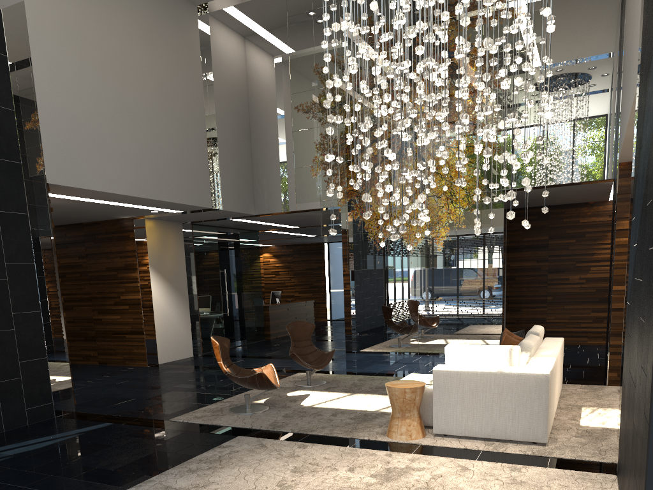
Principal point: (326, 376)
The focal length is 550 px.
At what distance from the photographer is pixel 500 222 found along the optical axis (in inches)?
344

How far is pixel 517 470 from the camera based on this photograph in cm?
432

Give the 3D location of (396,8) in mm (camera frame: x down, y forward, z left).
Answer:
(-5332, 7959, -1011)

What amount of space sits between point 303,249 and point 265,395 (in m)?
13.4

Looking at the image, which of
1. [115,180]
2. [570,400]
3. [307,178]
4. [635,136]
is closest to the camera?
[635,136]

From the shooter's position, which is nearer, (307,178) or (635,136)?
(635,136)

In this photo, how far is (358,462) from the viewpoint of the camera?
465 centimetres

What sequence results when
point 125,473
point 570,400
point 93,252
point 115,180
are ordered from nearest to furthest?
point 125,473
point 570,400
point 115,180
point 93,252

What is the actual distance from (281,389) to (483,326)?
3.63 m

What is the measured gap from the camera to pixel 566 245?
11.0 meters

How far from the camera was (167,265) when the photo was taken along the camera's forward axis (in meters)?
11.0

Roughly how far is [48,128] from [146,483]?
15.6 ft

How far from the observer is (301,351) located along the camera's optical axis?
8.29 meters

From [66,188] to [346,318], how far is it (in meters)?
5.04

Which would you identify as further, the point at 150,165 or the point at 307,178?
the point at 307,178

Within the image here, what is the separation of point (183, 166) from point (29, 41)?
2733 millimetres

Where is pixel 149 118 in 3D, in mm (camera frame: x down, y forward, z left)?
(-3765, 8002, 2575)

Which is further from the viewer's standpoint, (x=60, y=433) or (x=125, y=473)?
(x=60, y=433)

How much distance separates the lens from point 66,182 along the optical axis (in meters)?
6.78

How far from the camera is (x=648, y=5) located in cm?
316

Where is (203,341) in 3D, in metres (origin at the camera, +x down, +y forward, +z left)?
(-0.80, 12.16, 2.71)

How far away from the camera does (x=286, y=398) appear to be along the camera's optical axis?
7273 millimetres

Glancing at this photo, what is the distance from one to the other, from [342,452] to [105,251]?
25.5ft
